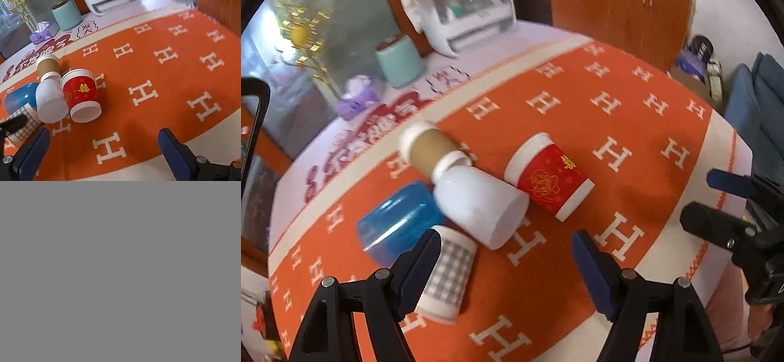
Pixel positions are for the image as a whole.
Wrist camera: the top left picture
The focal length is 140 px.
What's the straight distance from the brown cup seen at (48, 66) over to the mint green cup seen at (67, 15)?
About 362 mm
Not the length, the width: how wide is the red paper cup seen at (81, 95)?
About 58 mm
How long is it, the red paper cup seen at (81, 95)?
About 99 mm
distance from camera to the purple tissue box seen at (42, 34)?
About 628 mm
